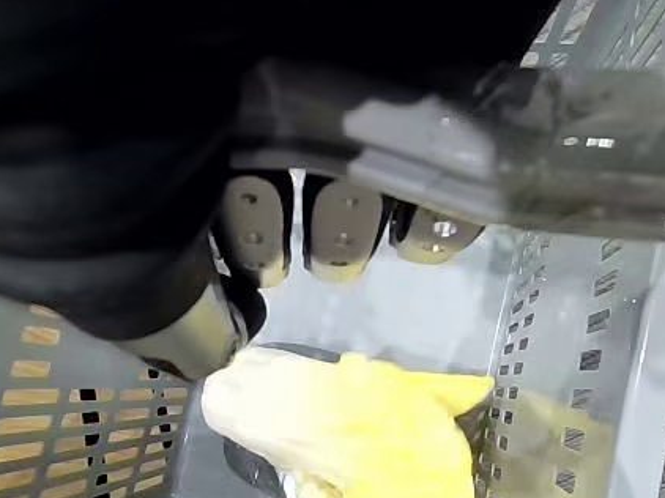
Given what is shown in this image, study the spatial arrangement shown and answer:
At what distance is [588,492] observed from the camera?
0.156 meters

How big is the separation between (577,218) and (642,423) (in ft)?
0.384

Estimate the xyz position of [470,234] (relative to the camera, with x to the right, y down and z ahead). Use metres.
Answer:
(0.027, -0.003, 0.102)

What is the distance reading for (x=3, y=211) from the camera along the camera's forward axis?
0.160 ft

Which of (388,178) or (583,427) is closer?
(388,178)

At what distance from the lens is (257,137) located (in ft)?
0.208

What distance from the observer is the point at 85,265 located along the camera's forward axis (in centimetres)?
5.8

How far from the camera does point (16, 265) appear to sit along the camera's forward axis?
0.056 meters

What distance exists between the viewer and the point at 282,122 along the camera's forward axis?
63 millimetres

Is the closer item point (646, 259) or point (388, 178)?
point (388, 178)

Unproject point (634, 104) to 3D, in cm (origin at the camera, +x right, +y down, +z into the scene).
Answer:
(3.3, -1.5, 6.0)

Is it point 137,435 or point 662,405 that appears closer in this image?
point 662,405

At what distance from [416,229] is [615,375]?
0.339 feet

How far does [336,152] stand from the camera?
0.065 m

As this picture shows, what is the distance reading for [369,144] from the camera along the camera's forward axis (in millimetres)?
63

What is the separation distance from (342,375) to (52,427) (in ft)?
0.575

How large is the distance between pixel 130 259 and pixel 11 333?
8.31 inches
